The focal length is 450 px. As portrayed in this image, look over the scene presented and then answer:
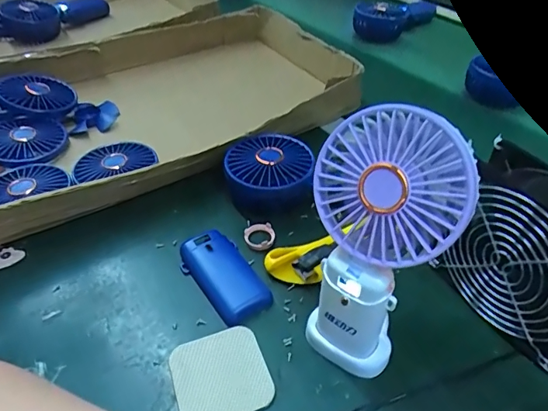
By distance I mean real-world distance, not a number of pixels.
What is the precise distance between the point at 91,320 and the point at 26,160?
0.215 metres

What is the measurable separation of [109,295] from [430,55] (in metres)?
0.665

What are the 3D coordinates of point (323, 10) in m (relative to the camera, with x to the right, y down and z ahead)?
(0.122, -0.483, 1.103)

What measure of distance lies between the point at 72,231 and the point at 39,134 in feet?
0.516

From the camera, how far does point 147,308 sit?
0.359 m

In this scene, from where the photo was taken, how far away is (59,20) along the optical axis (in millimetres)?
748

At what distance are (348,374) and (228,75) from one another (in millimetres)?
474

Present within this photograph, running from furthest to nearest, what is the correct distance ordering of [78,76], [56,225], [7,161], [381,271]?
[78,76]
[7,161]
[56,225]
[381,271]

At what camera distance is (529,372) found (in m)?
0.316

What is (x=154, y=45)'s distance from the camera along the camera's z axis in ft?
2.134

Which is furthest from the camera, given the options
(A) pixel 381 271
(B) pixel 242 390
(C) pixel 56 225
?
(C) pixel 56 225

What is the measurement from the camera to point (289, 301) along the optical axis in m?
0.364

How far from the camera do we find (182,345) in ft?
1.095

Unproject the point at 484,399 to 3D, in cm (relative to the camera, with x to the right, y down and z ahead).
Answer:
(14.6, 13.4, 30.8)

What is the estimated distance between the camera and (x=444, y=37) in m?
0.791

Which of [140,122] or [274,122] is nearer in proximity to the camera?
[274,122]

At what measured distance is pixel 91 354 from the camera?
32.9 cm

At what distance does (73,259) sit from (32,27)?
50.1 centimetres

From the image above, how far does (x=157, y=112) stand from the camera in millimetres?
635

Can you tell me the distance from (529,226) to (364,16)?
55.8 cm

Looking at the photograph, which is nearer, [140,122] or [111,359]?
[111,359]

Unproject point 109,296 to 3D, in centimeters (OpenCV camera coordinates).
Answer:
(-13.7, 7.5, 36.9)
